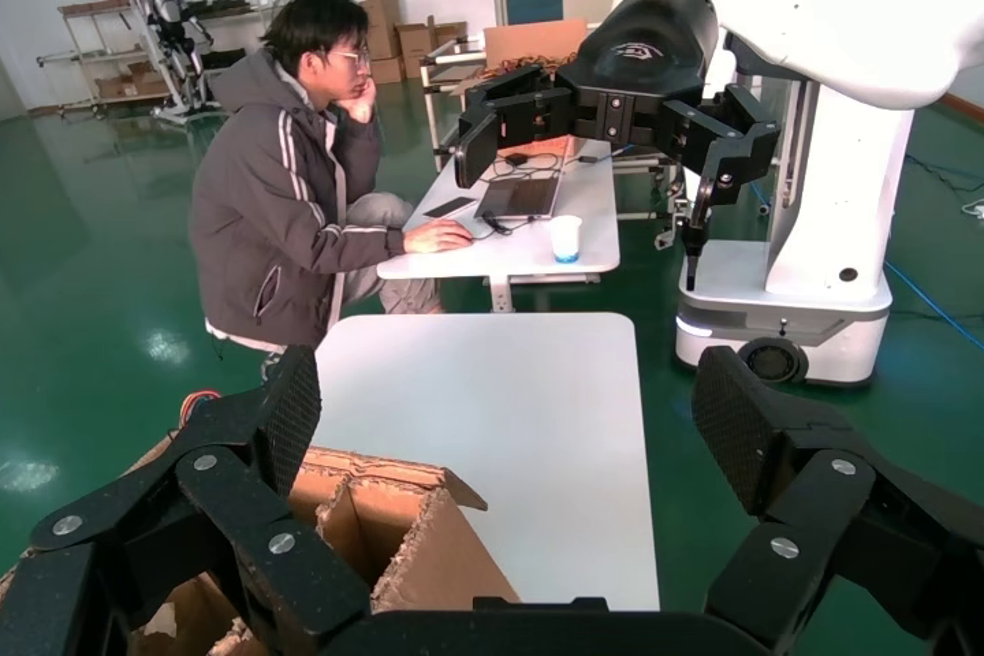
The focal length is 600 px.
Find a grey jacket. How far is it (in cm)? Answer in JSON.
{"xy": [290, 179], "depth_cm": 142.1}
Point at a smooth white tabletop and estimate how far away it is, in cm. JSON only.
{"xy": [496, 410], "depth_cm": 90.5}
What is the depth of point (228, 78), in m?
1.47
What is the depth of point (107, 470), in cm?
198.2
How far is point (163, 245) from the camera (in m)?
3.48
